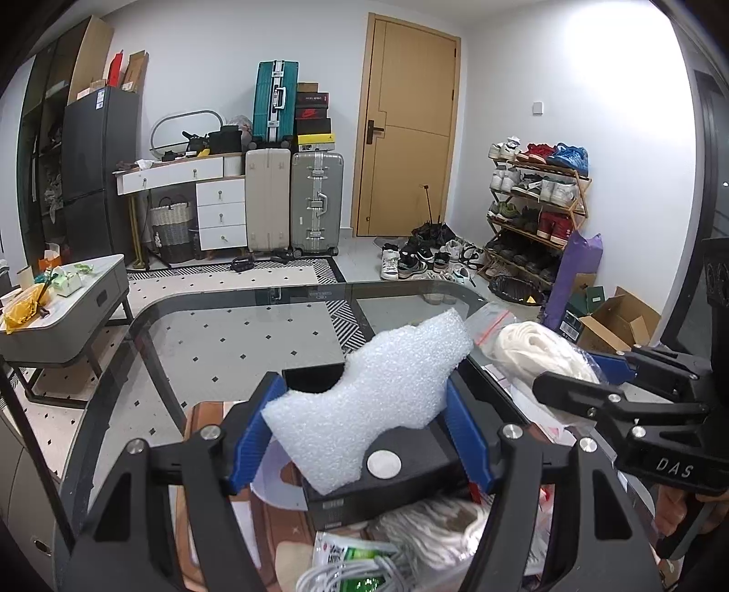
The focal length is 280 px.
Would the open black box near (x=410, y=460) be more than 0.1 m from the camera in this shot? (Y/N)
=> Y
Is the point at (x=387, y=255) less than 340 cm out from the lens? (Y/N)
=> Y
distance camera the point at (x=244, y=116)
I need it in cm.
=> 159.9 cm
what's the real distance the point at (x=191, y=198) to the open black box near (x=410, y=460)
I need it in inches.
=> 81.2 in
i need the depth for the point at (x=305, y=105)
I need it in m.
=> 1.557 m
